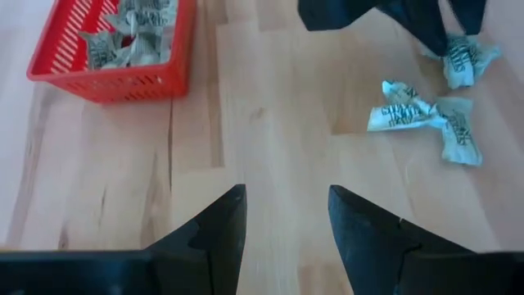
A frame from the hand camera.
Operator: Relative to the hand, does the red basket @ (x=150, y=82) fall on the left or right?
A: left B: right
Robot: A
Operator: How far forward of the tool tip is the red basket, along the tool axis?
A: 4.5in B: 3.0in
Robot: A
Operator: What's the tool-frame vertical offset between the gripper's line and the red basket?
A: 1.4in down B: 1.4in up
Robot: B
